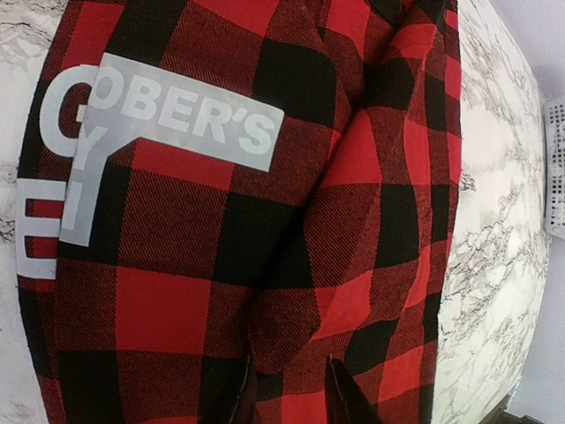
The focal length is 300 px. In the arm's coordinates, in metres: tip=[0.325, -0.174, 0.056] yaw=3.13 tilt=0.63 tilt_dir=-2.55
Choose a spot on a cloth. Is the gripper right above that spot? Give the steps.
Cloth: at (214, 261)
Spot straight below the gripper: (259, 343)
Gap right in the picture ≈ -0.012 m
Gap up in the picture ≈ 0.034 m
Picture right, in the arm's axes = (cos(yaw), sin(yaw)) = (cos(3.13), sin(3.13)) = (-1.000, 0.012)
Picture up, in the arm's axes = (-sin(yaw), cos(yaw)) = (-0.012, -1.000)
Move = gap right × picture right + gap up × picture up = -0.012 × (-1.000, 0.012) + 0.034 × (-0.012, -1.000) = (0.012, -0.034) m
Target = tip + move = (0.325, -0.174) + (0.012, -0.034) = (0.337, -0.208) m
Distance to move = √(0.012² + (-0.034)²) = 0.036 m
Lined up (within 0.02 m)? 0.036 ≥ 0.02, so no
